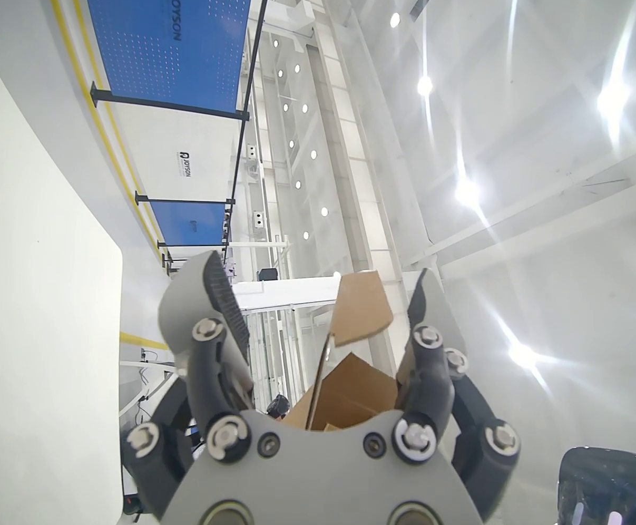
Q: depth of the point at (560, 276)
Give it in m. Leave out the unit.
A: 2.98
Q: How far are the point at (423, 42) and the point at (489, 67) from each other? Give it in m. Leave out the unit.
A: 1.46
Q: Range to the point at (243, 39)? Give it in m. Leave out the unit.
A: 1.66
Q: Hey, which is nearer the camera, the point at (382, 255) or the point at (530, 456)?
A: point at (530, 456)
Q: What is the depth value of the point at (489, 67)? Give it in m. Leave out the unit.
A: 3.32
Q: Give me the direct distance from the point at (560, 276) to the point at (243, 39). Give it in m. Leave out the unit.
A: 4.16
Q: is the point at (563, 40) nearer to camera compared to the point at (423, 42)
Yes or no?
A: Yes
